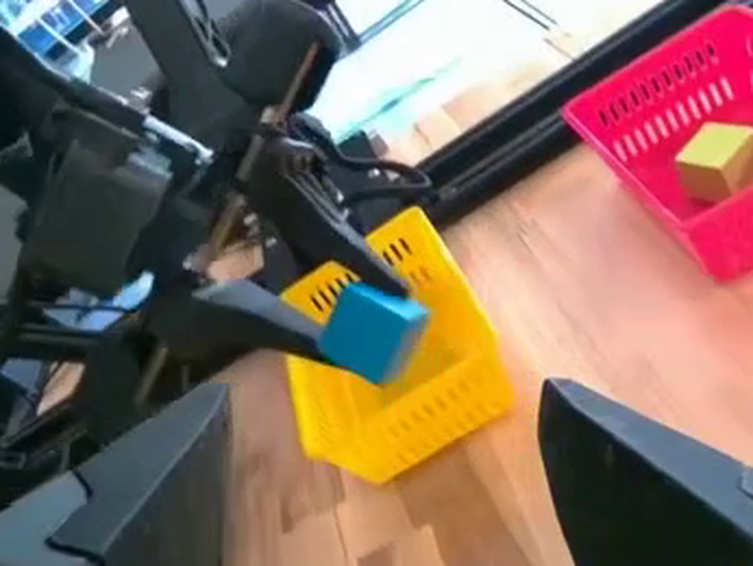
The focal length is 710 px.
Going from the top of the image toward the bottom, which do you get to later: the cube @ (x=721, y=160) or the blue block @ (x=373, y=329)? the blue block
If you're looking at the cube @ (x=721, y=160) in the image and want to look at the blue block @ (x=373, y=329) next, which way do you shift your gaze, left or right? left
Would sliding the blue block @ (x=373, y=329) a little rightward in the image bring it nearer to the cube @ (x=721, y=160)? yes
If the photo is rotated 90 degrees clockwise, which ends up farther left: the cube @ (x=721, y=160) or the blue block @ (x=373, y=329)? the blue block
